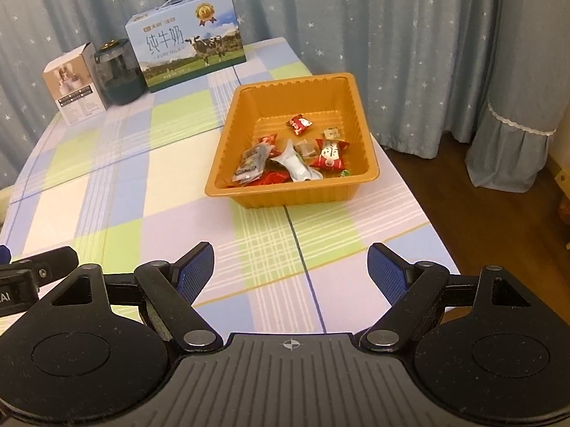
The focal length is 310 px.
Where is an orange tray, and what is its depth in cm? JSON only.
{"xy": [262, 107], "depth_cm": 57.1}
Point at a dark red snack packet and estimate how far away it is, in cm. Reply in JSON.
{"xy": [329, 158], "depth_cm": 44.4}
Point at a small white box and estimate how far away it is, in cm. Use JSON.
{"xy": [67, 75], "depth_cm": 63.6}
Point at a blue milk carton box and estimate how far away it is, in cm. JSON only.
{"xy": [188, 37], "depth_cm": 69.8}
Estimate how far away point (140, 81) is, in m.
0.739
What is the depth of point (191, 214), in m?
0.442
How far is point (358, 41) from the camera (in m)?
1.103
